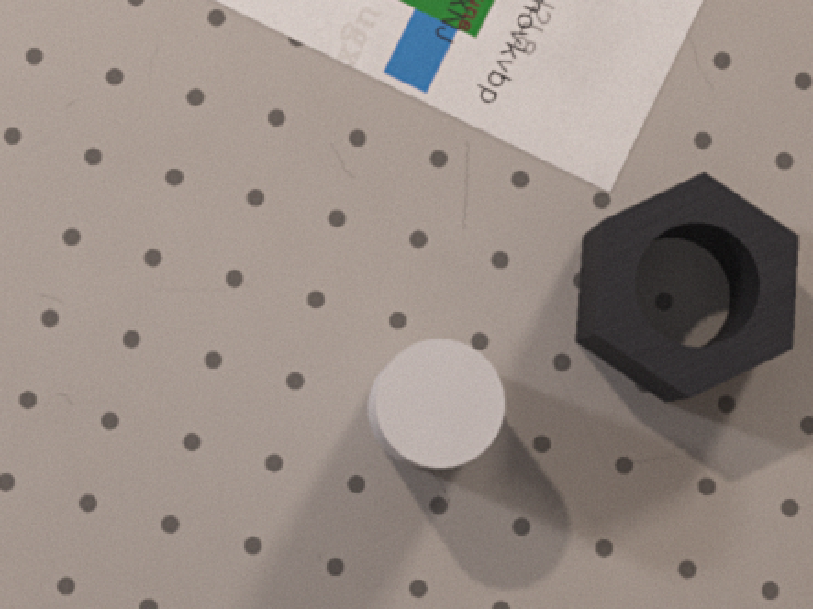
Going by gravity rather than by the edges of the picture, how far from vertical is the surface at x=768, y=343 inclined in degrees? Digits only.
90
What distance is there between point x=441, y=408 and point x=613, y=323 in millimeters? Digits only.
39
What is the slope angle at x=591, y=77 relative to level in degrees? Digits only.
0
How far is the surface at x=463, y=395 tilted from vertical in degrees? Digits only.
90
